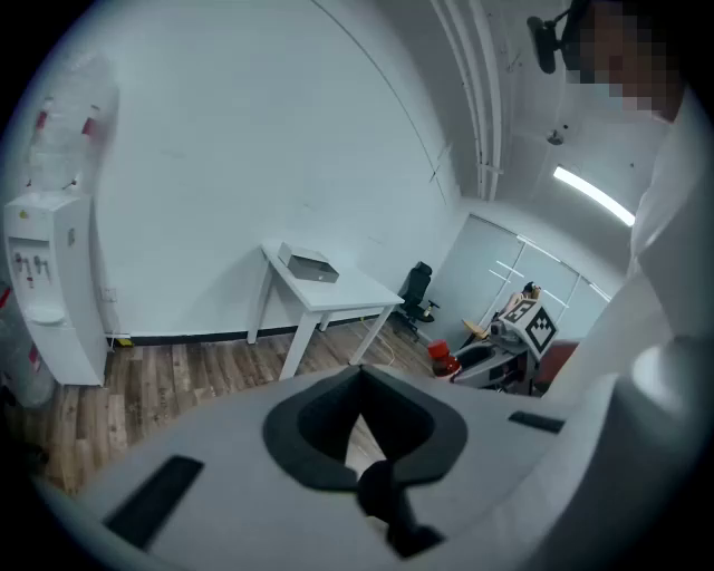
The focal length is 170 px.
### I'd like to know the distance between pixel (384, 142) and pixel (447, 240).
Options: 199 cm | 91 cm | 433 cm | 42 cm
199 cm

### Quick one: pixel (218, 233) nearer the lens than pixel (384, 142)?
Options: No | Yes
Yes

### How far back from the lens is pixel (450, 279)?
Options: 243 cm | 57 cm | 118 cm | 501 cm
243 cm

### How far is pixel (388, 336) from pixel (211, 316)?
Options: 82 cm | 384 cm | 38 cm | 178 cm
178 cm

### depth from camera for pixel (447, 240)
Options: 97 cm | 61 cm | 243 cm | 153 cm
243 cm

